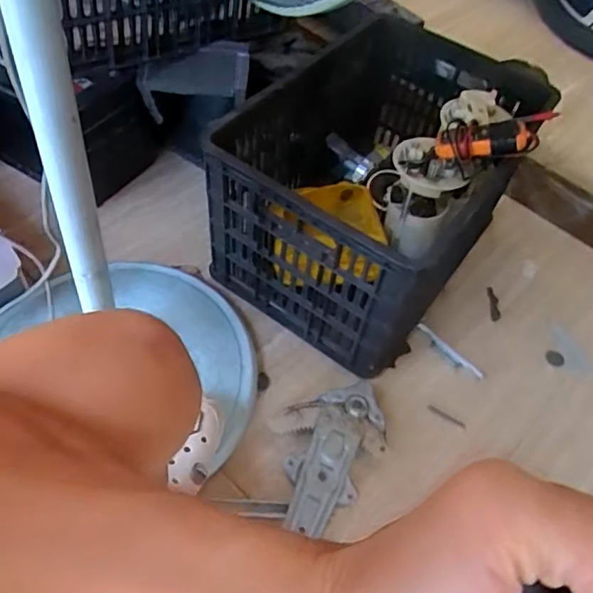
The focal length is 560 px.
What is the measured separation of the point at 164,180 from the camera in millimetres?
1021

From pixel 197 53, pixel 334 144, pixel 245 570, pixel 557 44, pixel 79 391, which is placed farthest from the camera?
pixel 557 44

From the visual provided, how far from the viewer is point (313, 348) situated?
2.780 feet

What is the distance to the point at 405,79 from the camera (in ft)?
3.339

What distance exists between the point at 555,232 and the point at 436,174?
0.419 m

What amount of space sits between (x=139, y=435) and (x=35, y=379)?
2.02 inches

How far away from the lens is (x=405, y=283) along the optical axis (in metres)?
0.632

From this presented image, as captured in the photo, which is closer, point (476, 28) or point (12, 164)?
point (12, 164)

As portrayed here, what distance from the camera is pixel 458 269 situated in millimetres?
968

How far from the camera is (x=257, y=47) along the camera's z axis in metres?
0.940

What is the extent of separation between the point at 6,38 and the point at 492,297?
76.4cm

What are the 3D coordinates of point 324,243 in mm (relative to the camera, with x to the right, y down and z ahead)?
(34, -64, 679)

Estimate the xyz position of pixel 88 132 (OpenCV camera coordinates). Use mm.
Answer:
(-319, -252, 856)

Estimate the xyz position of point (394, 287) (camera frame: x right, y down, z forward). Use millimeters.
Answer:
(115, -10, 651)

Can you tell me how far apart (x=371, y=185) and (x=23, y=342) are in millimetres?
815

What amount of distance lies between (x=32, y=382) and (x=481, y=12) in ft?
5.338

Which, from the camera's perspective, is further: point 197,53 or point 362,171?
point 362,171

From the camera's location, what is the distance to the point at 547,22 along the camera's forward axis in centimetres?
150.6

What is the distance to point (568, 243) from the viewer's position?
3.460 ft

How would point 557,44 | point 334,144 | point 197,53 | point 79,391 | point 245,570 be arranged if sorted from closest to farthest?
1. point 245,570
2. point 79,391
3. point 197,53
4. point 334,144
5. point 557,44

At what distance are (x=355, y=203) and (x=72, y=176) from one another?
548 mm

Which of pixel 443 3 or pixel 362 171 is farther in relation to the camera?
pixel 443 3

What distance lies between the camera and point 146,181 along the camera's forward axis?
3.337 feet
